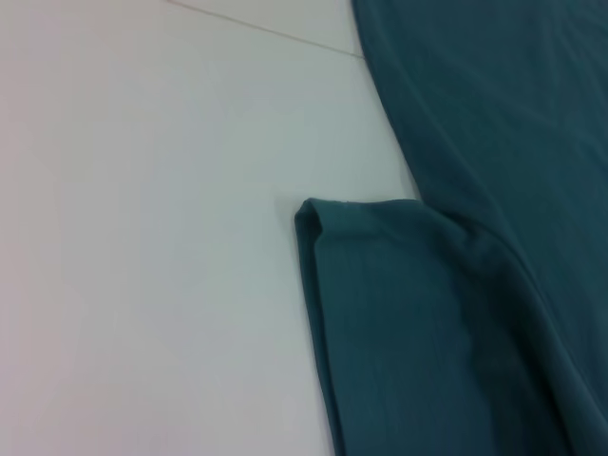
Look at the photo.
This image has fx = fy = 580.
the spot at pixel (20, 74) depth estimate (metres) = 0.25
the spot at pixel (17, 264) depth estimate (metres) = 0.20
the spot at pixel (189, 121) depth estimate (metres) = 0.27
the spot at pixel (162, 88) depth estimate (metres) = 0.27
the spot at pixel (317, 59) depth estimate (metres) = 0.33
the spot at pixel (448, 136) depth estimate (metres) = 0.31
